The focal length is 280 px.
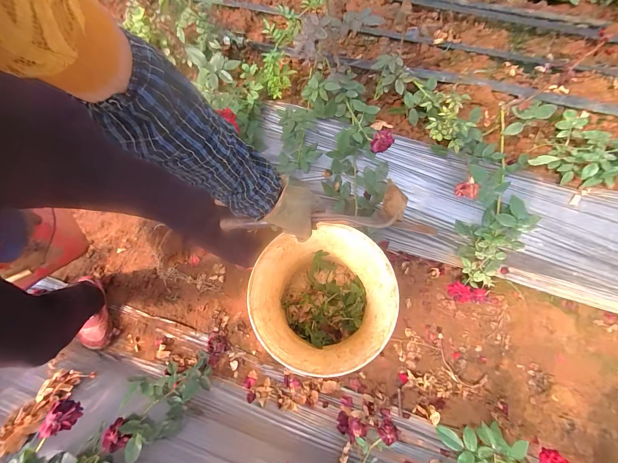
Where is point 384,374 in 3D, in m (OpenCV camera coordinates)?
(0.225, 0.424, 0.832)

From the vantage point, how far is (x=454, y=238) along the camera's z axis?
2.769 ft

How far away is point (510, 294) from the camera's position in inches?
34.56

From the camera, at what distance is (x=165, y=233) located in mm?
984

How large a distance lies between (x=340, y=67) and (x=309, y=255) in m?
0.515

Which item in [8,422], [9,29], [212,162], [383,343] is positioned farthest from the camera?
[8,422]

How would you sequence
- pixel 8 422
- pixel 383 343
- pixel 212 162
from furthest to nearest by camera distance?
pixel 8 422 > pixel 383 343 > pixel 212 162

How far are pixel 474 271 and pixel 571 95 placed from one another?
0.559 m

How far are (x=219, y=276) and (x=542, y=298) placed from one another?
1028 millimetres

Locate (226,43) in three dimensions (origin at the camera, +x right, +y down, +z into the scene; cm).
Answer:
(-25.9, -59.0, 87.7)

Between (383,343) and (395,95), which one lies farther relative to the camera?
(395,95)

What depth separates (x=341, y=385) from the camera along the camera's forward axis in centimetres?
82.6

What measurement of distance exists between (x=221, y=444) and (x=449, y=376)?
64.9 cm

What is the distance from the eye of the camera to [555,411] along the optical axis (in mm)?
783

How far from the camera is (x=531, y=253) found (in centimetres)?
79.9

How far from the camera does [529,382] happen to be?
814 millimetres

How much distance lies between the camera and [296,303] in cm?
88.3

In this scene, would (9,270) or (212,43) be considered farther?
(212,43)

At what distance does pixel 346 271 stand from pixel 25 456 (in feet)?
2.605

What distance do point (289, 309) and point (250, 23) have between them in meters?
0.932

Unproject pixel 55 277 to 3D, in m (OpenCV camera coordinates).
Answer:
(-0.840, 0.153, 0.928)

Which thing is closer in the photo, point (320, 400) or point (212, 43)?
point (212, 43)

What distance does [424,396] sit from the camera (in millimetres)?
807
